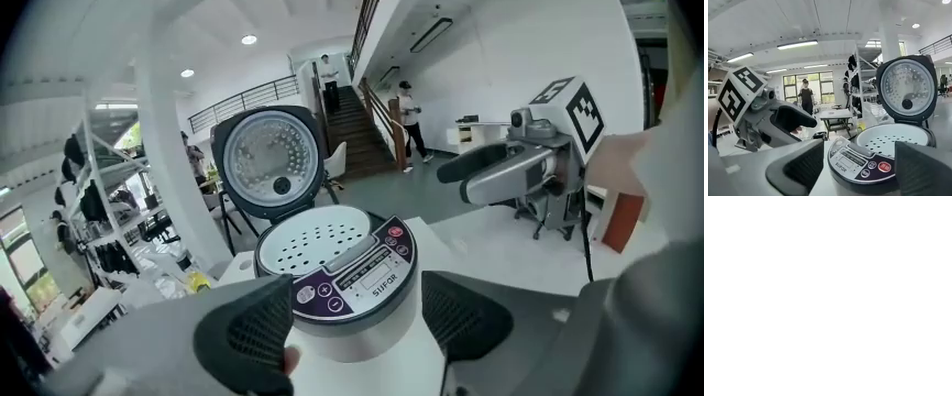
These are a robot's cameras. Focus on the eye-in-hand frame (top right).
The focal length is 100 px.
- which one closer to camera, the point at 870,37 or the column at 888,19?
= column at 888,19
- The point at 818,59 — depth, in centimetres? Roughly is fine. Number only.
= 467
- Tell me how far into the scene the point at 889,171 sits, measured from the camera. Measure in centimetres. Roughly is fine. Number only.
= 14
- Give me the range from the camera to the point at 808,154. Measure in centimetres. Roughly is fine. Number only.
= 7
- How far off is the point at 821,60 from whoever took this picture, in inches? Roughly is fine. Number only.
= 183
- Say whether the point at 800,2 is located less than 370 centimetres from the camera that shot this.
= Yep
